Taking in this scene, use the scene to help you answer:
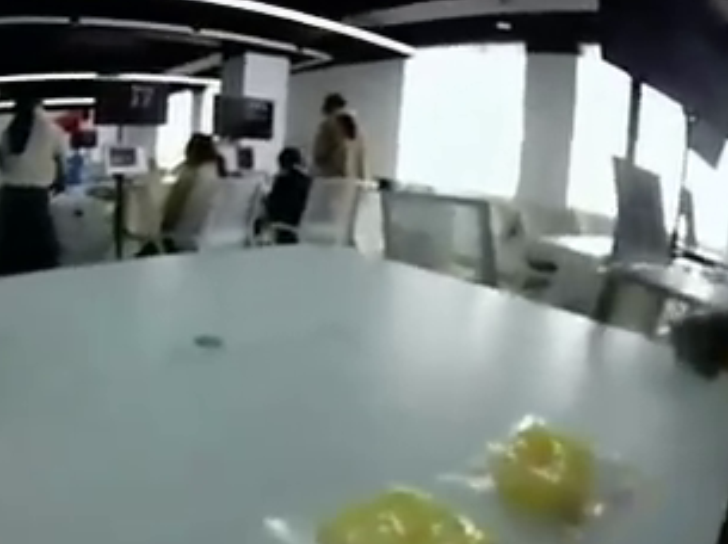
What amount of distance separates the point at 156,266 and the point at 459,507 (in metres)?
0.668

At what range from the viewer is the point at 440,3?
3374 mm

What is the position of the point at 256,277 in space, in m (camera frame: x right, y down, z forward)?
(-0.176, 0.009, 0.821)

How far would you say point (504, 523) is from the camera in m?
0.331

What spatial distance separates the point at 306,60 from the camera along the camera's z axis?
4.933 meters

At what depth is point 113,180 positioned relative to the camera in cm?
286.0

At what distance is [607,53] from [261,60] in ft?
14.916

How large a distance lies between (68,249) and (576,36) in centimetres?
371.4

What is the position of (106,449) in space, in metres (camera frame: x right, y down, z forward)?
(-0.200, 0.137, 0.340)

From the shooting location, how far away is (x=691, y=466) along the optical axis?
423 mm

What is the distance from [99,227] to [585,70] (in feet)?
11.343

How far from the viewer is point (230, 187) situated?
240.4 centimetres

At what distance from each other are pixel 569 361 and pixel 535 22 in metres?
3.543

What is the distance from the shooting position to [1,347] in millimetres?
458

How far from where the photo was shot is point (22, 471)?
0.954 ft

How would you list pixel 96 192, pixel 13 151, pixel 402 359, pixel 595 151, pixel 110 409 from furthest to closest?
pixel 595 151 > pixel 96 192 > pixel 13 151 > pixel 402 359 > pixel 110 409

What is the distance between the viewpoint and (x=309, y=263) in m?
0.952

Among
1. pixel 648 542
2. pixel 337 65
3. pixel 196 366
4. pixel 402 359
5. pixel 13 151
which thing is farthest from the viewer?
pixel 337 65

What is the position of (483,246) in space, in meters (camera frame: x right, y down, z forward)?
(0.382, -0.084, 1.589)

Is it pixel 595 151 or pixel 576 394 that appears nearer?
pixel 576 394

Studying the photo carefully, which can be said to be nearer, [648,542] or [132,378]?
[648,542]

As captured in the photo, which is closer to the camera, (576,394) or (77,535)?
(77,535)

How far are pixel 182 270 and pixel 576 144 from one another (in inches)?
126.91
